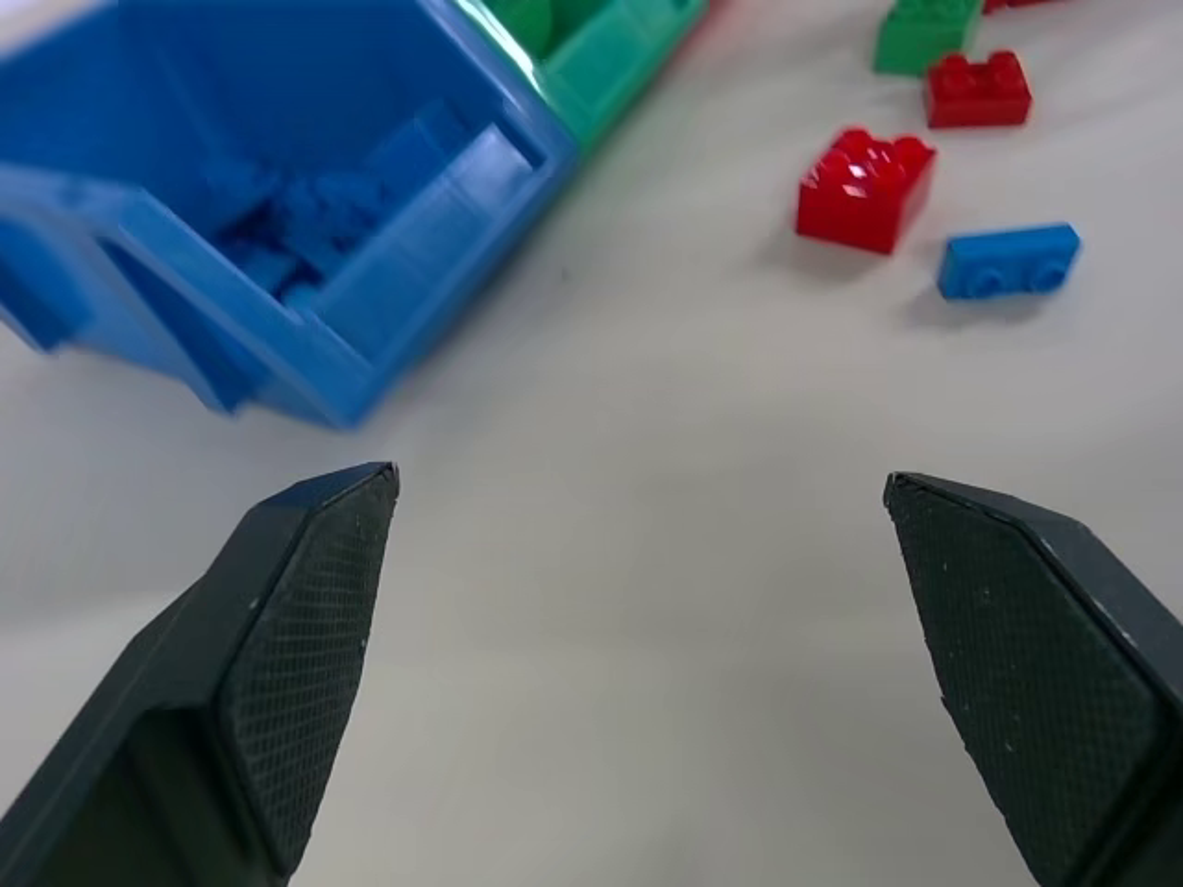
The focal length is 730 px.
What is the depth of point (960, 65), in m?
0.260
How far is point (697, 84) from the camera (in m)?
0.310
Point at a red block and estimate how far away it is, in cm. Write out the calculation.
Position in the image: (864, 189)
Edges: (806, 174), (925, 201)
Span in pixels = √((925 - 806)² + (201 - 174)²) = 122 px
Real span ≈ 3.8 cm
Distance from the camera = focal length · real span / span in pixels = 730 · 3.8 / 122 = 22.7 cm
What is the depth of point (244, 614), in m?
0.062
